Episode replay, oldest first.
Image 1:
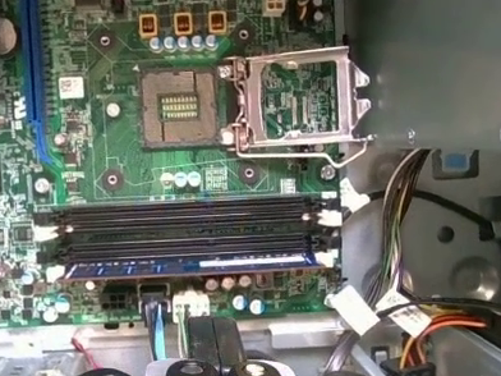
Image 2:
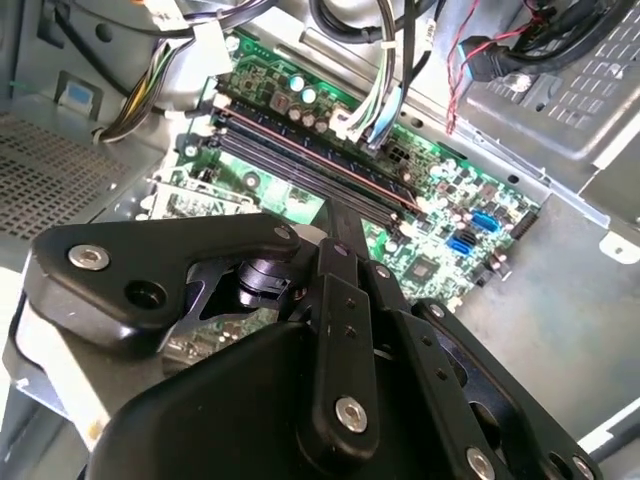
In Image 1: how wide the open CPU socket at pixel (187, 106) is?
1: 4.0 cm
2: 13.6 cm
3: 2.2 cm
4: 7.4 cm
1: 4.0 cm
